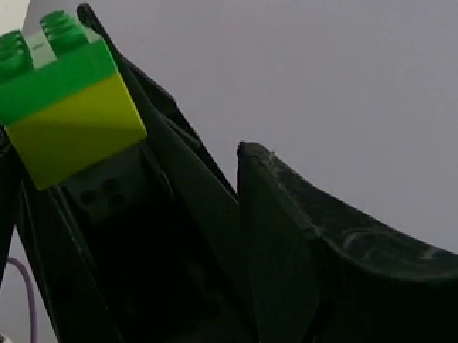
Question: Estimate the left/right move needed to align the gripper with the green brick. Measure in m. Reply in plain English.
Answer: Looks like 0.020 meters to the left.

Question: What is the distance that the fingertips are from the yellow-green lego at pixel column 64, row 107? Measure in m. Reply in plain English.
Answer: Estimated at 0.023 meters.

Question: What's the depth to the green brick? Measure in m. Reply in plain English.
Answer: 0.131 meters from the camera.

